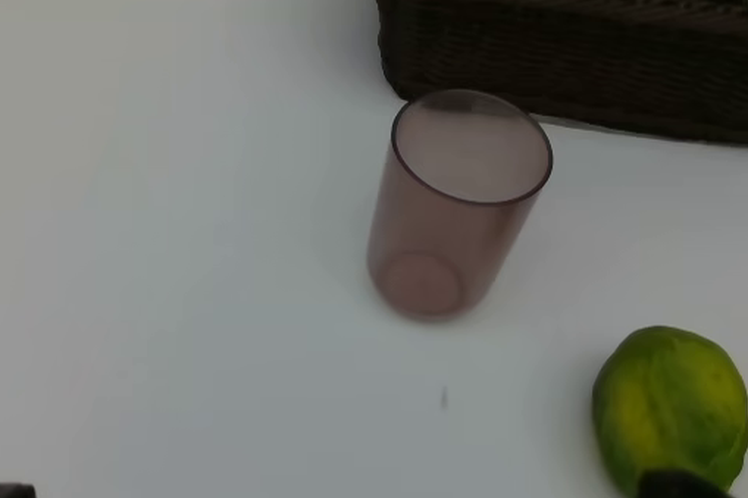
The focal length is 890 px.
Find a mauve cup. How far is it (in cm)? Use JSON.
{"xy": [454, 209], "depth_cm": 35.6}
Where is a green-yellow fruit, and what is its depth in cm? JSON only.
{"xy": [670, 404], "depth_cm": 36.0}
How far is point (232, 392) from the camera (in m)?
0.401
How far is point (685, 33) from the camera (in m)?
0.455
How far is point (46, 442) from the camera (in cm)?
37.8
